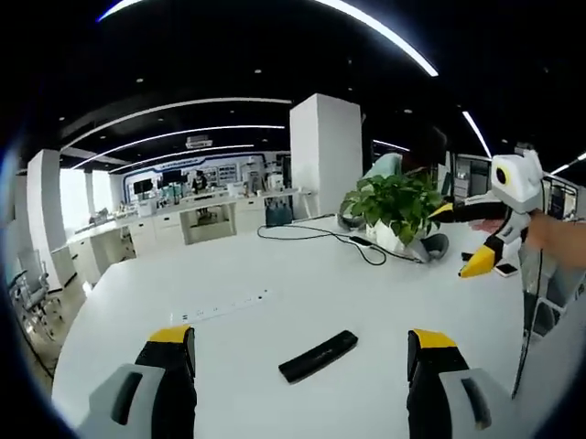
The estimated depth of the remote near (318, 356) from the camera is 0.278 metres.
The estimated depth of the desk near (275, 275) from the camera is 0.570 metres.
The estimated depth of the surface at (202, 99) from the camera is 2.438 metres.
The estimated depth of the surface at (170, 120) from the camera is 2.811 metres.
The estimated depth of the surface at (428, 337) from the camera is 0.078 metres.
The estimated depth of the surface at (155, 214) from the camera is 2.008 metres.
